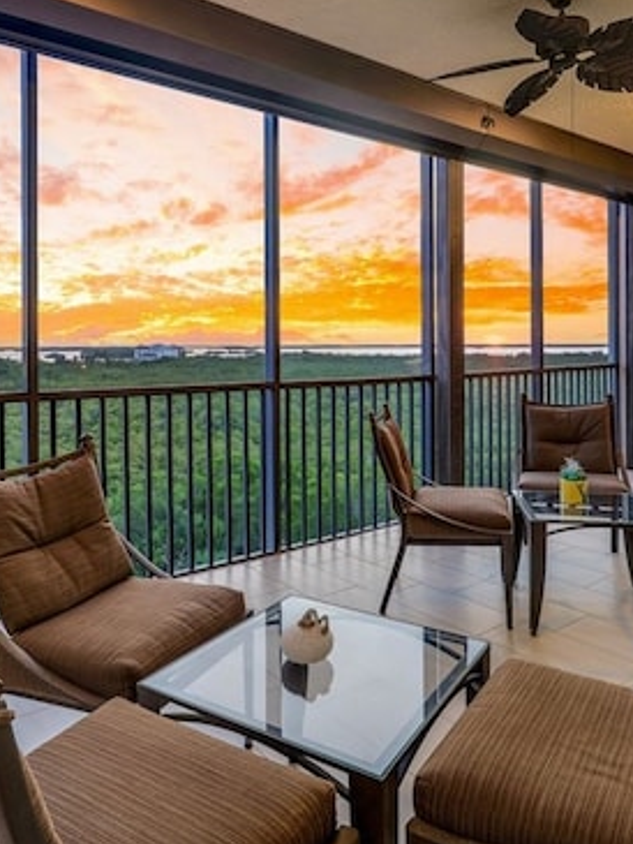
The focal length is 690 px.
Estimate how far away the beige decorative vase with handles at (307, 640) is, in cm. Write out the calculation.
Edges: (307, 609), (307, 666)
Real size: about 15.6 cm
Apparent size = 666 - 609 = 57 px
Depth = focal length * real size / apparent size = 690 * 15.6 / 57 = 188.8 cm
